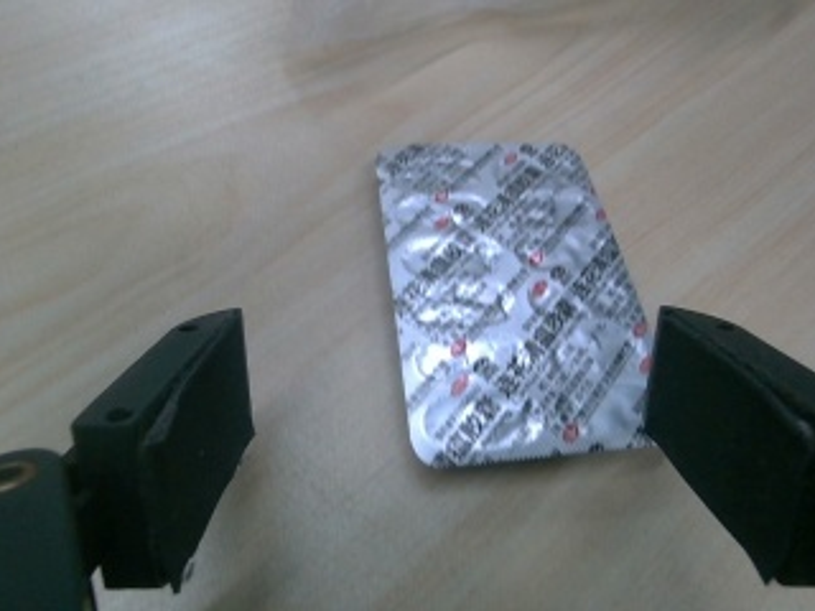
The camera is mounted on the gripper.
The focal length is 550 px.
How far off is the foil blister pack at (520, 319) from whoever took this picture?
Close to 4.8 in.
gripper aperture needed for the foil blister pack at (520, 319)?
My estimate is 2.2 in.
